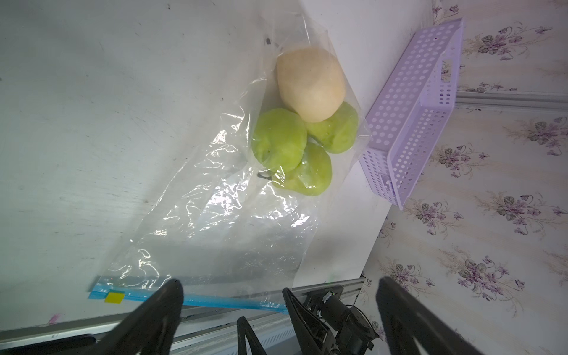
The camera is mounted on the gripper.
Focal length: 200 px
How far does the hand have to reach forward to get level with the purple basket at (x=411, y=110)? About 0.315 m along the axis.
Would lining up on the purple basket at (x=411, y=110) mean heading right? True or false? True
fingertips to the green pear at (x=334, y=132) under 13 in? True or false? True
